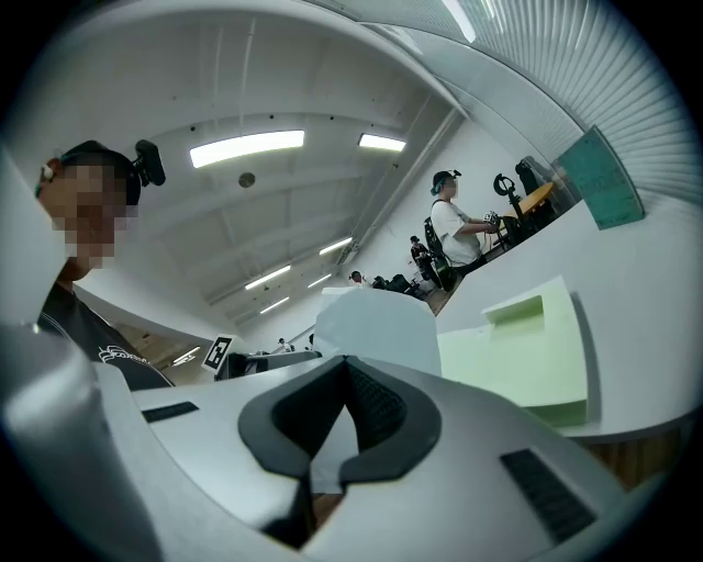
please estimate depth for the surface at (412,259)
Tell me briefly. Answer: 5.23 m or so.
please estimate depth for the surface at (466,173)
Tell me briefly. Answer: 3.09 m or so.
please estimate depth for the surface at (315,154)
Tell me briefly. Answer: 2.90 m or so.
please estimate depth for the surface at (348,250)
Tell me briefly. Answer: 6.35 m or so.
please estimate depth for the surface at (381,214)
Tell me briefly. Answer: 5.03 m or so.
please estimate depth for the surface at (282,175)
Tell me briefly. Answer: 2.89 m or so.
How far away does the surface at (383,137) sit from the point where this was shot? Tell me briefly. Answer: Close to 2.31 m.
